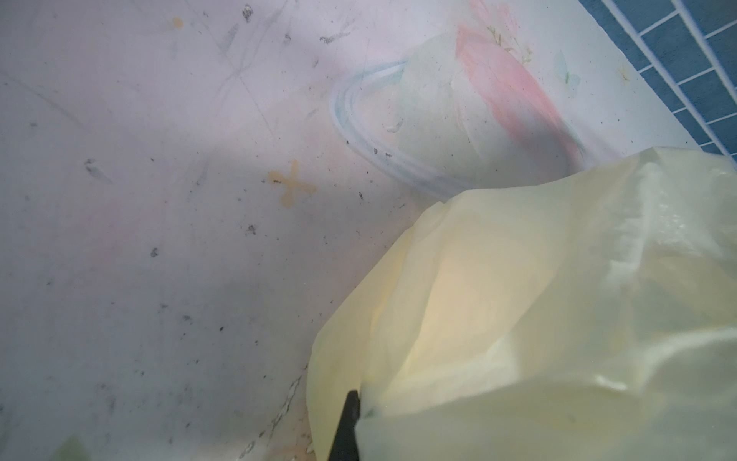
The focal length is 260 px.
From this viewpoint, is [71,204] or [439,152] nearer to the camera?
[71,204]

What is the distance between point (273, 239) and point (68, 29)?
0.106 m

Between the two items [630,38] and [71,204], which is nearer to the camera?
[71,204]

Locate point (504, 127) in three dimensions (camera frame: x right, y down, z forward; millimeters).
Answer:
(118, -92, 213)

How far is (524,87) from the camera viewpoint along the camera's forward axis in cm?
23.3

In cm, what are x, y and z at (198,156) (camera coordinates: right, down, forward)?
(-7.2, -3.8, 11.5)

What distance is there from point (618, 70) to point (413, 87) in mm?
359

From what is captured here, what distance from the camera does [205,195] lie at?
11.4cm

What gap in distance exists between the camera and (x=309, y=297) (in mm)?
129

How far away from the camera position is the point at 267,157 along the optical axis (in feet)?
0.419

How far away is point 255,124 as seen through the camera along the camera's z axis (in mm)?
127

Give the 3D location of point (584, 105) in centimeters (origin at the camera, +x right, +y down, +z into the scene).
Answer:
(24.4, -14.5, 28.2)

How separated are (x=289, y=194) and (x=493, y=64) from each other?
0.207m

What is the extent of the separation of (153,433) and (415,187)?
167mm

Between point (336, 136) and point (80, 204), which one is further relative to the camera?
point (336, 136)

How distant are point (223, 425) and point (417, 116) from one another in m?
0.190

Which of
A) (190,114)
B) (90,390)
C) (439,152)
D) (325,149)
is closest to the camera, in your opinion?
(90,390)

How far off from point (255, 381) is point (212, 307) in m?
0.036

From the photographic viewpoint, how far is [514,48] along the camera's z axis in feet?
0.765

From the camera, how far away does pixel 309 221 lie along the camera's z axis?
13.4 cm

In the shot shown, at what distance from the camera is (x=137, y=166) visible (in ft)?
0.345

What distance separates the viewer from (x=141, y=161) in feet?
0.347

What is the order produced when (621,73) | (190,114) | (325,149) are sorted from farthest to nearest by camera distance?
(621,73) → (325,149) → (190,114)
